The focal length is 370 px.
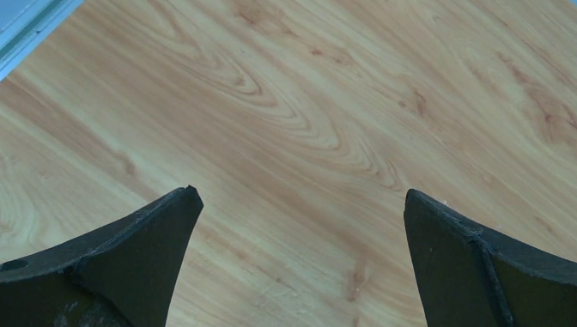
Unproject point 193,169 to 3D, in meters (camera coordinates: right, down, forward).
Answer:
(-0.077, 0.005, 0.304)

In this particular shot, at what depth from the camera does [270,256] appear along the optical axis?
0.308 meters

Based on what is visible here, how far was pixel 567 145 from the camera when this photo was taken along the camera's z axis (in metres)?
0.395

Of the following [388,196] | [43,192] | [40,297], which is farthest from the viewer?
[388,196]

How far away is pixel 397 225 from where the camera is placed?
33.7 cm

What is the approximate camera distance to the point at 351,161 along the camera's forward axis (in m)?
0.336

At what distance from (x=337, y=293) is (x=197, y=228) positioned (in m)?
0.129

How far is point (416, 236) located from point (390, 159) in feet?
0.720

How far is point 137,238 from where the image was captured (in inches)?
3.96

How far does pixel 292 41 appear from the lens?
0.338m

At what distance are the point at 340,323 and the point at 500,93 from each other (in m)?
0.285

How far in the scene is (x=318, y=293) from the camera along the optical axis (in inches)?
12.32

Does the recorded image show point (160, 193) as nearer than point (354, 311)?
Yes

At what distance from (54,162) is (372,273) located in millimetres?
271

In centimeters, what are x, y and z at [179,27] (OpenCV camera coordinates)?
(-9.3, -11.6, 31.6)

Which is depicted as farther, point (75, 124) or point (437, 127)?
point (437, 127)

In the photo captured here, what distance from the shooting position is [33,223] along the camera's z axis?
274 mm

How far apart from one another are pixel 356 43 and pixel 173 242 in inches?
11.24

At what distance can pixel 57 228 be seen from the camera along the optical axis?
0.907 ft

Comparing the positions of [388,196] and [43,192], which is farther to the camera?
[388,196]

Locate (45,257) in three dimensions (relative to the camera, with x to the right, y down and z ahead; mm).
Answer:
(-53, 21, 83)

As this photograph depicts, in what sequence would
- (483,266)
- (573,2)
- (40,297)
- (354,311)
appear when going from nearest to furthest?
(40,297)
(483,266)
(354,311)
(573,2)

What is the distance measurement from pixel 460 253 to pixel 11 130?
0.313m
